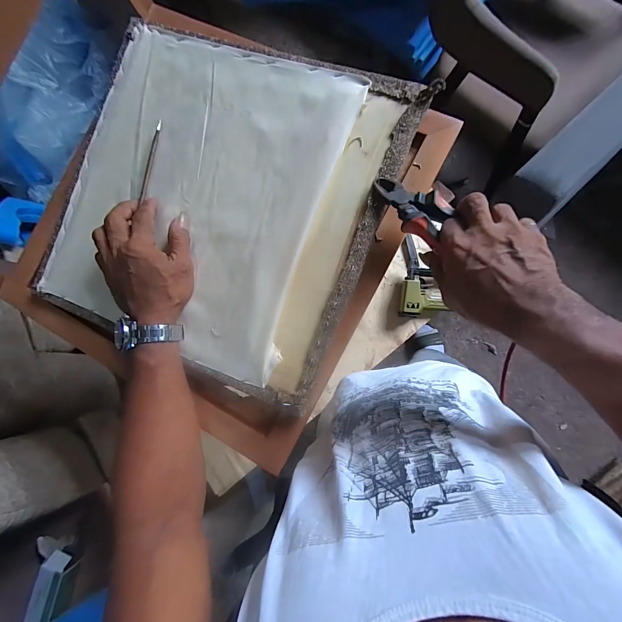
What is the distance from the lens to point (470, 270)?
0.271 metres

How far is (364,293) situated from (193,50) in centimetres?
38.1

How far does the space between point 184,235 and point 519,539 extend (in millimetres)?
403

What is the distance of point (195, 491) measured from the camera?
12.75 inches

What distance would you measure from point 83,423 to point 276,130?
805 mm

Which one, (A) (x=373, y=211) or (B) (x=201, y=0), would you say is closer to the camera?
(A) (x=373, y=211)

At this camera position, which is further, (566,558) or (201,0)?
(201,0)

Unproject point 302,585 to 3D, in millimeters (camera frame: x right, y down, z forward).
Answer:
(-5, 182, 201)

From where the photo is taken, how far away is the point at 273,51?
14.76 inches

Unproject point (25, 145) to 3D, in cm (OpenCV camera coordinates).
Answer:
(-87.4, -50.7, 92.7)

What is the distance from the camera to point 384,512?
0.236m

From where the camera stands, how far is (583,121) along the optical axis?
682 millimetres

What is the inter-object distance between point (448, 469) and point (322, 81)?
42.6 cm

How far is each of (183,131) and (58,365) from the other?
743mm

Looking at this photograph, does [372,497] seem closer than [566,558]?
No

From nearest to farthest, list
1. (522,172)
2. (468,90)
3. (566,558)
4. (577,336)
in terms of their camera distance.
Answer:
(566,558), (577,336), (522,172), (468,90)

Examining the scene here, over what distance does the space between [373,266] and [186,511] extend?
333mm

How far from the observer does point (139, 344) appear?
330 millimetres

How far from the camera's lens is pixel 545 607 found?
14.9 centimetres

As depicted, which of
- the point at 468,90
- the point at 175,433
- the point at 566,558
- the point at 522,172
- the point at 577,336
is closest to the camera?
the point at 566,558

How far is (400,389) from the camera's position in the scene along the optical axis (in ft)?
1.363

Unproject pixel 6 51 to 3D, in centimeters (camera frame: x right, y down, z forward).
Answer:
(-33.6, -28.6, 33.4)

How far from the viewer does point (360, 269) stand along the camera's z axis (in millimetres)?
345
